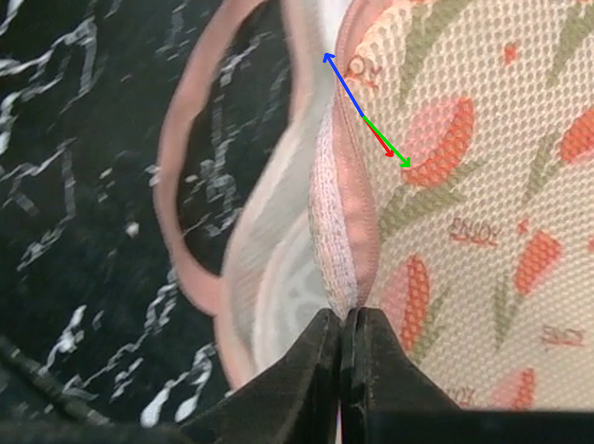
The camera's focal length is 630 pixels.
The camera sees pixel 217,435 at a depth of 74 millimetres.
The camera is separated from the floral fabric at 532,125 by 166 millimetres.
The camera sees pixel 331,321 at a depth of 134 millimetres.
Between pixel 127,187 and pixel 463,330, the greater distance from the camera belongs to pixel 127,187.
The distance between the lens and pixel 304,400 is 88 millimetres.
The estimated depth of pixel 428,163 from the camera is 159 millimetres.
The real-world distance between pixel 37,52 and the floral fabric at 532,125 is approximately 299 millimetres.
